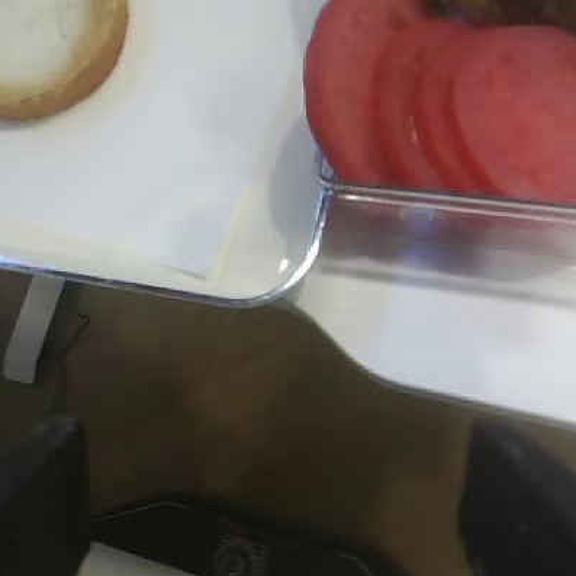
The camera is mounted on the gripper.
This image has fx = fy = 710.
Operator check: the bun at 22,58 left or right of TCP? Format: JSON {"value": "left"}
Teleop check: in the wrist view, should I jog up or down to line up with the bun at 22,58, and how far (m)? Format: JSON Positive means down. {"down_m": -0.062}
